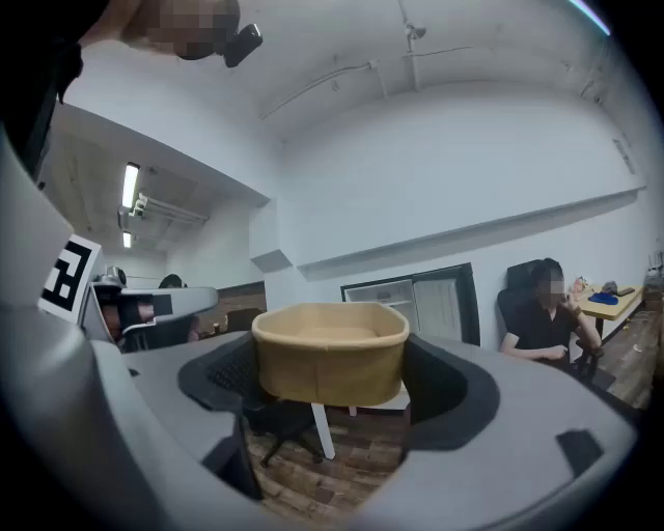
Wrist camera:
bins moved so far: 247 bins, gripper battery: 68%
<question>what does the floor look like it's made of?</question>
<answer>It looks like wood planks or wood-look flooring.</answer>
<question>Could you estimate how far the container at (330, 353) is from the camera?</question>
<answer>About 6.2cm</answer>
<question>Can you tell how far the spot at (364, 165) is from the camera?</question>
<answer>About 118.8cm</answer>
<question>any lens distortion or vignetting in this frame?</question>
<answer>Yes, it has strong fisheye distortion and the corners go black.</answer>
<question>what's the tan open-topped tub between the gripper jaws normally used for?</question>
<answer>holding or carrying things</answer>
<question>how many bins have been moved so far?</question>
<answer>247 bins have been moved so far.</answer>
<question>What distance is there between the spot at (344, 219) and the container at (330, 353)?</question>
<answer>About 121.6cm</answer>
<question>Can you tell how far the spot at (416, 300) is from the camera?</question>
<answer>About 63.7cm</answer>
